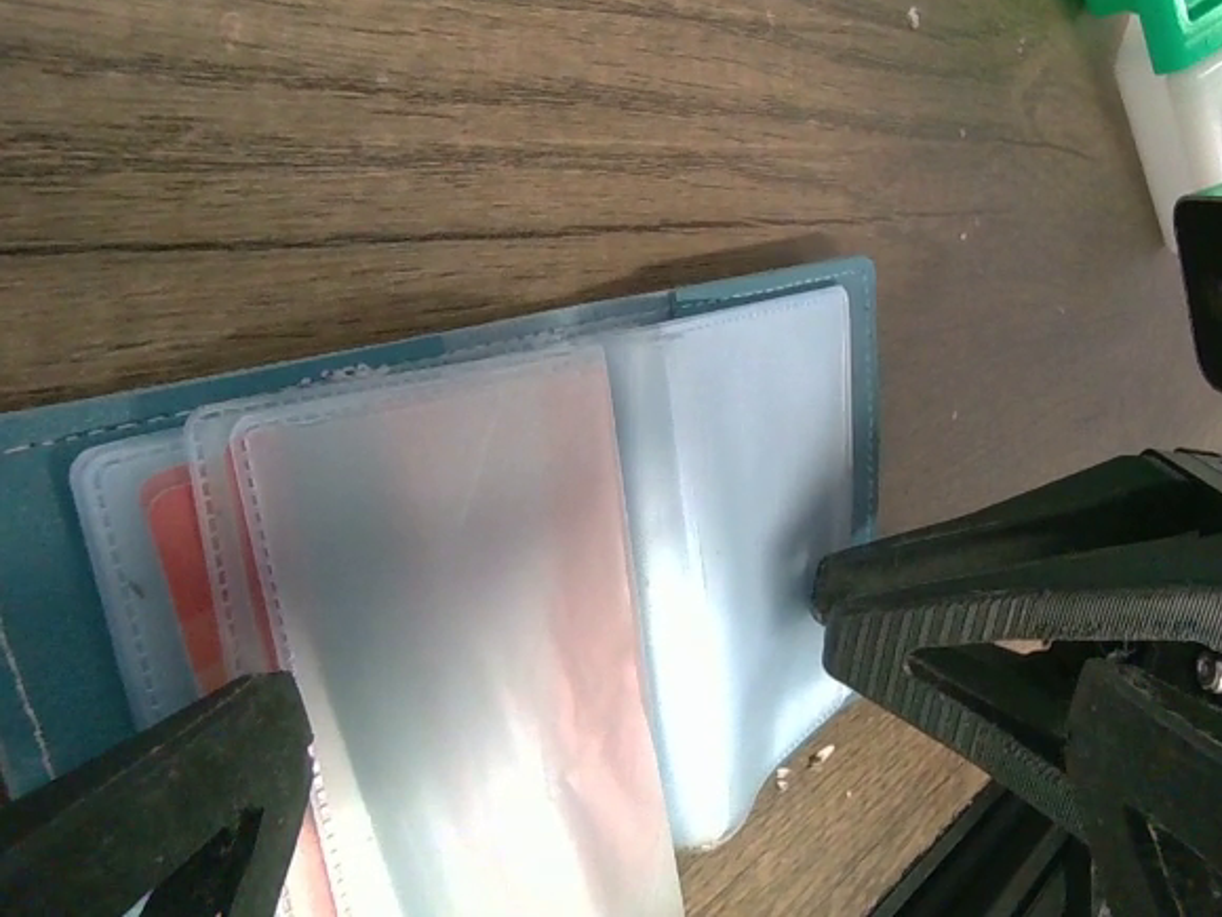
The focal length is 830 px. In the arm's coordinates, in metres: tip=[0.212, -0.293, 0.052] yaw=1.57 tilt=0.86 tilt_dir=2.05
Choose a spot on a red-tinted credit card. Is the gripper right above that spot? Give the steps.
Red-tinted credit card: pixel (173, 576)
Where the gripper would land: (520, 649)
Gap right in the image ≈ -0.042 m
Gap up in the image ≈ 0.018 m
Image right, in the arm's axes = (cos(yaw), sin(yaw)) = (cos(1.57), sin(1.57)) = (0.001, 1.000)
Image up, in the arm's axes = (-sin(yaw), cos(yaw)) = (-1.000, 0.001)
Move = gap right × image right + gap up × image up = -0.042 × (0.001, 1.000) + 0.018 × (-1.000, 0.001) = (-0.018, -0.042) m
Goal = tip + move = (0.212, -0.293) + (-0.018, -0.042) = (0.194, -0.335) m
Length of the move = √((-0.018)² + (-0.042)²) = 0.046 m
Lined up (within 0.02 m)? 0.046 ≥ 0.02, so no
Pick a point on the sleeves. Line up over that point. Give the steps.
Sleeves: pixel (454, 622)
Where the gripper would land: (520, 649)
Gap right in the image ≈ -0.011 m
Gap up in the image ≈ 0.006 m
Image right, in the arm's axes = (cos(yaw), sin(yaw)) = (cos(1.57), sin(1.57)) = (0.001, 1.000)
Image up, in the arm's axes = (-sin(yaw), cos(yaw)) = (-1.000, 0.001)
Move = gap right × image right + gap up × image up = -0.011 × (0.001, 1.000) + 0.006 × (-1.000, 0.001) = (-0.006, -0.011) m
Goal = tip + move = (0.212, -0.293) + (-0.006, -0.011) = (0.206, -0.304) m
Length of the move = √((-0.006)² + (-0.011)²) = 0.013 m
Lined up before the move (within 0.02 m)? 0.013 < 0.02, so yes
